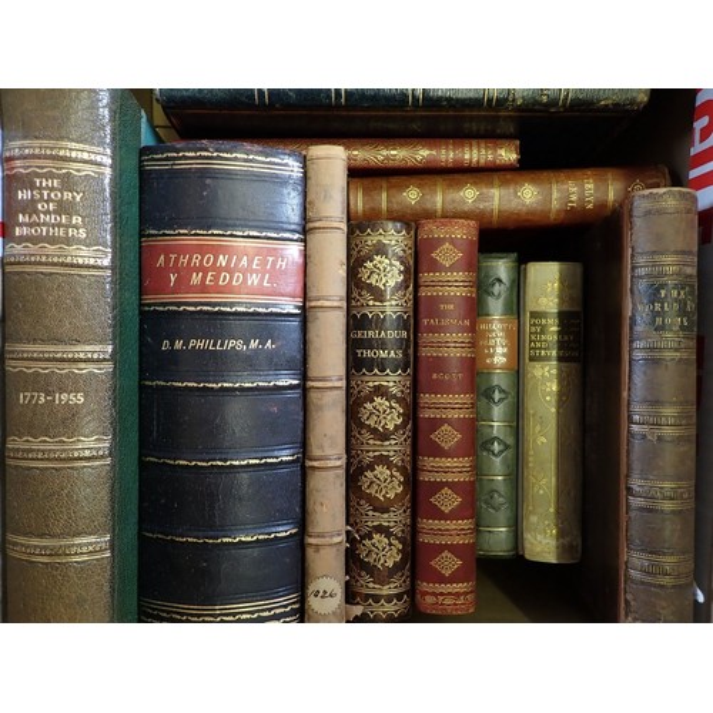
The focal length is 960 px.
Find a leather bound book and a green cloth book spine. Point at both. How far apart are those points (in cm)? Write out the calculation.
Leather bound book: pixel (407, 100), depth ≈ 46.0 cm
Green cloth book spine: pixel (496, 404), depth ≈ 49.4 cm
Gap in the image plane ≈ 15.5 cm
Depth gap = 49.4 − 46.0 = 3.4 cm
Total distance = √(gap in the image plane² + depth gap²) = √(15.5² + 3.4²) = 15.9 cm
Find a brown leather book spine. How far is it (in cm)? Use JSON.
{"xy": [325, 385], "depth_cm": 43.6}
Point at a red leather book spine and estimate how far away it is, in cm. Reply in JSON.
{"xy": [445, 417], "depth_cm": 46.5}
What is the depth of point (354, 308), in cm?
46.1
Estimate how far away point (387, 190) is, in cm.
48.3
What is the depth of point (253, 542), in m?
0.426
